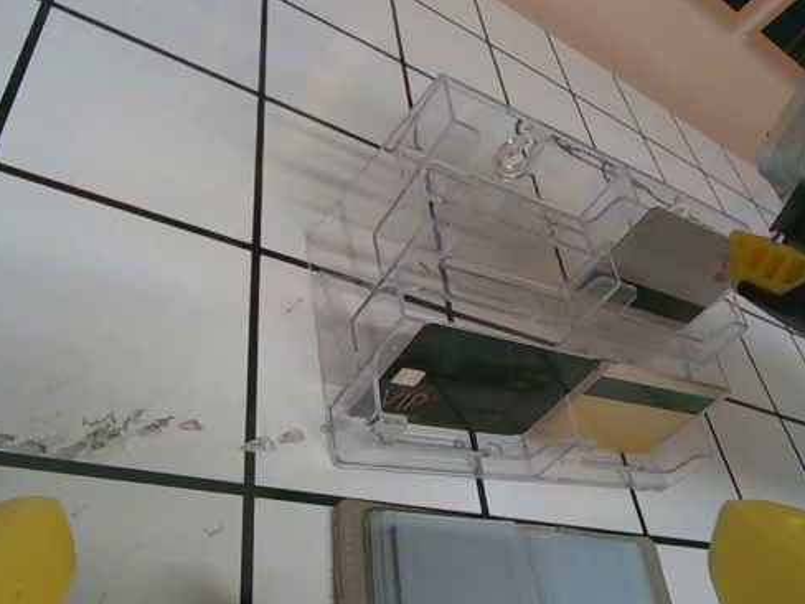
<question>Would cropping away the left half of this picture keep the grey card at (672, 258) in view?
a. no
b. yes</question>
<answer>b</answer>
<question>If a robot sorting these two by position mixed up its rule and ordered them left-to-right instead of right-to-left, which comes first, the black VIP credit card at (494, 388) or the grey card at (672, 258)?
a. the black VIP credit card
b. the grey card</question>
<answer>a</answer>
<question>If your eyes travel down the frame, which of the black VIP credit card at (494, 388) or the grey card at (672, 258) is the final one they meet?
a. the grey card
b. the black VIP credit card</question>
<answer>b</answer>
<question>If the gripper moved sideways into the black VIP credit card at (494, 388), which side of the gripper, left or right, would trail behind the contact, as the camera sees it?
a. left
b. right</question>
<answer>a</answer>
